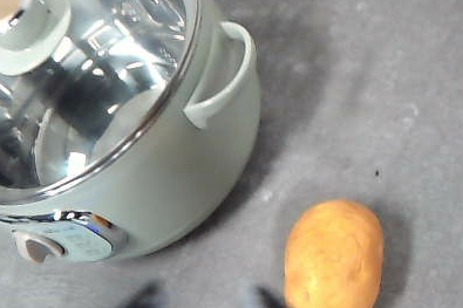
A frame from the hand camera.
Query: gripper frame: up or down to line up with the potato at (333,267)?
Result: down
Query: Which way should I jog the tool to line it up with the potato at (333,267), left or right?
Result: right
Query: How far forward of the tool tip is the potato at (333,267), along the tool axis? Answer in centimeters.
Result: 16.4
